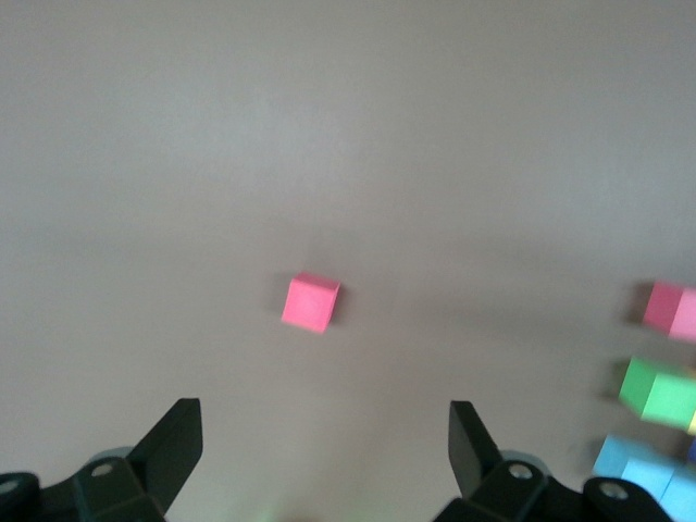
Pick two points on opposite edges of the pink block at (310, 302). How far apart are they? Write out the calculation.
True span ≈ 6.6 cm
Opposite edges: (287, 296), (333, 308)
Span in pixels = √((333 − 287)² + (308 − 296)²) = 48 px
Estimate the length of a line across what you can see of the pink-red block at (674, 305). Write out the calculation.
True span ≈ 6.4 cm
Opposite edges: (668, 335), (679, 286)
Span in pixels = √((679 − 668)² + (335 − 286)²) = 50 px
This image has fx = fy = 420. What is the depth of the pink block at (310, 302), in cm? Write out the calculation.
Depth = focal length × true span ÷ span in pixels = 420 × 6.6 ÷ 48 = 57.8 cm
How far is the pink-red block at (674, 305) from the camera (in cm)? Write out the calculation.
Depth = focal length × true span ÷ span in pixels = 420 × 6.4 ÷ 50 = 53.8 cm
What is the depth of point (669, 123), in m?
0.545
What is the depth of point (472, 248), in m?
0.600
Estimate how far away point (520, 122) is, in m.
0.563
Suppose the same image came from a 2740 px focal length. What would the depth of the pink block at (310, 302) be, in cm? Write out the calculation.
Depth = focal length × true span ÷ span in pixels = 2740 × 6.6 ÷ 48 = 376.8 cm
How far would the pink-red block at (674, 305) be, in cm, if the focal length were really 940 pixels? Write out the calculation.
Depth = focal length × true span ÷ span in pixels = 940 × 6.4 ÷ 50 = 120.3 cm
